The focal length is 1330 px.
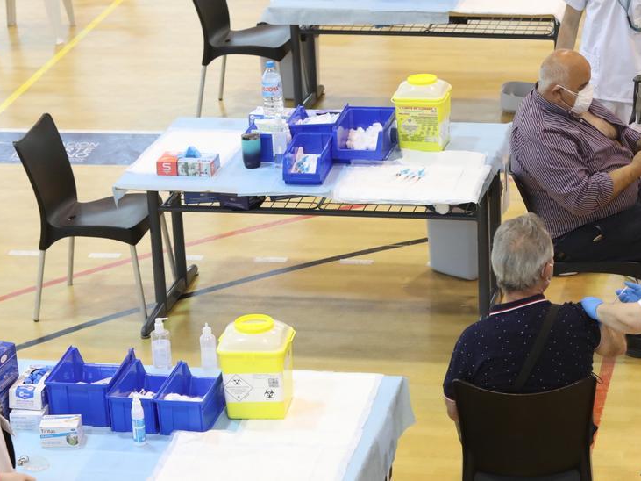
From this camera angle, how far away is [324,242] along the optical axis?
7218 mm

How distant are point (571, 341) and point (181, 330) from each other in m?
2.83

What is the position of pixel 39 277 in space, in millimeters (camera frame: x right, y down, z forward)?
(-1331, 177, 6440)

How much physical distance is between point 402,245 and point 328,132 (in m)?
1.24

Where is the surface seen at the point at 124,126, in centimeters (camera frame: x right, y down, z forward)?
(-129, -75, 894)

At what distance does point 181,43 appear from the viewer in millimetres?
10621

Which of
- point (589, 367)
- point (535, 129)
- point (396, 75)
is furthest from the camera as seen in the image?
point (396, 75)

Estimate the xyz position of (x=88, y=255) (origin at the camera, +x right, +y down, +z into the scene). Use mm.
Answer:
(-1238, 82, 7213)

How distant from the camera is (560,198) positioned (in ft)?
18.0

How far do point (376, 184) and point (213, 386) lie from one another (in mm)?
1875

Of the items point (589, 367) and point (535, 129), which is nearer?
point (589, 367)

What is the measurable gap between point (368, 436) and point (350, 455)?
4.6 inches

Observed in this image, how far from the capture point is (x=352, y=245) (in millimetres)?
7161

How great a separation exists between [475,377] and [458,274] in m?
2.79

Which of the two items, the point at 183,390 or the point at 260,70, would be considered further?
the point at 260,70

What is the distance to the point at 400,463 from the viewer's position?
16.9 ft

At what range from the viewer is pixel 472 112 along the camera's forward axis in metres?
8.93

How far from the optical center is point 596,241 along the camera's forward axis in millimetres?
5578

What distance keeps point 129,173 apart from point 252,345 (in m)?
2.21

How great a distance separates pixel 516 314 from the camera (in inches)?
153

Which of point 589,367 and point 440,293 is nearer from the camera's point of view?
point 589,367

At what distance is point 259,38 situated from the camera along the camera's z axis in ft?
28.9

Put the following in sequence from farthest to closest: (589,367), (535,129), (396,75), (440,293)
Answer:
(396,75), (440,293), (535,129), (589,367)
